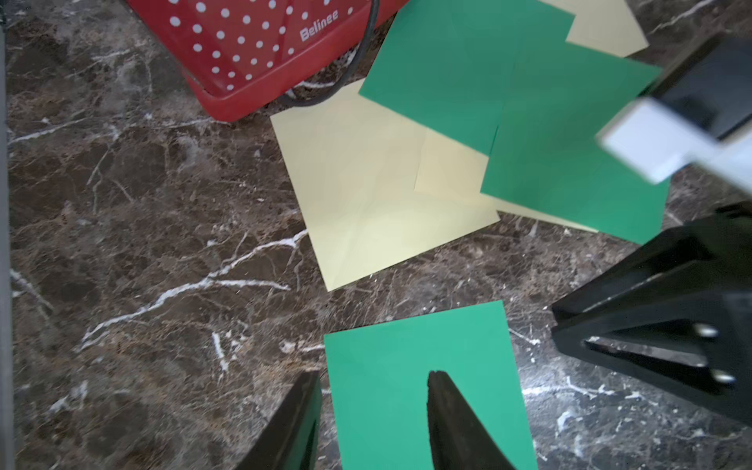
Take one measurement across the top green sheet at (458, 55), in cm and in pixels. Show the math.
Actual size ≈ 14.7 cm
Opposite edges: (391, 26), (509, 77)
Size in pixels = sqrt((509 - 391)^2 + (77 - 26)^2) = 129 px
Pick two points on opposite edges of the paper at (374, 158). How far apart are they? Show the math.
Actual size ≈ 19.6 cm
Opposite edges: (345, 86), (413, 256)
Size in pixels = sqrt((413 - 345)^2 + (256 - 86)^2) = 183 px
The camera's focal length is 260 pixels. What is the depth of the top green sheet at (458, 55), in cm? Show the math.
Distance from the camera = focal length * actual size / size in pixels = 260 * 14.7 / 129 = 29.6 cm
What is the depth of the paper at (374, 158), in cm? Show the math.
Distance from the camera = focal length * actual size / size in pixels = 260 * 19.6 / 183 = 27.8 cm
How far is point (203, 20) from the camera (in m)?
0.196
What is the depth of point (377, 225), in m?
0.283
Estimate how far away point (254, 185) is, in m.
0.291
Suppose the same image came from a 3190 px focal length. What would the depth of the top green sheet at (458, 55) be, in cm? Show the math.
Distance from the camera = focal length * actual size / size in pixels = 3190 * 14.7 / 129 = 363.5 cm
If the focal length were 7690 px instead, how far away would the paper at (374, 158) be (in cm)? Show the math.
Distance from the camera = focal length * actual size / size in pixels = 7690 * 19.6 / 183 = 823.6 cm
